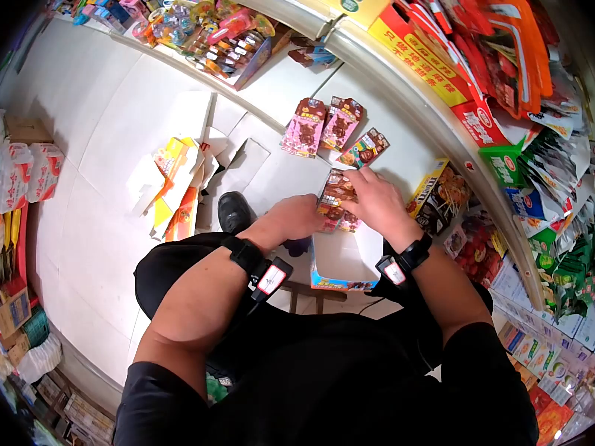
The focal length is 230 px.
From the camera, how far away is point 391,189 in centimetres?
38.2

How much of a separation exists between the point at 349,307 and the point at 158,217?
0.805 meters

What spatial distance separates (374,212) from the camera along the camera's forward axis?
373mm

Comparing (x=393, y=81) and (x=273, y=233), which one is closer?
(x=393, y=81)

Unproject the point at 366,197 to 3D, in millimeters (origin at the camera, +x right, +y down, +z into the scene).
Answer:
(118, -45, 380)

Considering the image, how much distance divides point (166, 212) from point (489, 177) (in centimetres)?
84.5

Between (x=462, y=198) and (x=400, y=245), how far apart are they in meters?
0.447

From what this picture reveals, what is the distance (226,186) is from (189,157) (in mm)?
163

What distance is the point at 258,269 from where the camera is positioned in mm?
308

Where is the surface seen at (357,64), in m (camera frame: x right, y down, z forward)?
(0.069, -0.191, 0.218)

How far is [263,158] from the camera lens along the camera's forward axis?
0.745 m

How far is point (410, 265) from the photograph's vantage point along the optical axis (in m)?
0.348

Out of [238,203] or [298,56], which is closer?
[298,56]

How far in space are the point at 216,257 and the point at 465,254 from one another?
0.759 meters

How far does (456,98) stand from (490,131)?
5.4 centimetres

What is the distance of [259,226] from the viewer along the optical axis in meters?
0.326

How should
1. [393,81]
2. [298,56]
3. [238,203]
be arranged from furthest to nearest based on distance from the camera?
[238,203] → [298,56] → [393,81]

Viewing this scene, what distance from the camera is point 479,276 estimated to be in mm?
653

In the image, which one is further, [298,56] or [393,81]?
[298,56]

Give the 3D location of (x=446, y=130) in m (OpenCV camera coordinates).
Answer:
(0.182, -0.116, 0.222)

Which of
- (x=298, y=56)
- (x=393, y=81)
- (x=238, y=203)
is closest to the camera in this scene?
(x=393, y=81)

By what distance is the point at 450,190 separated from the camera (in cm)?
56.3

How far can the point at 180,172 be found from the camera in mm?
676
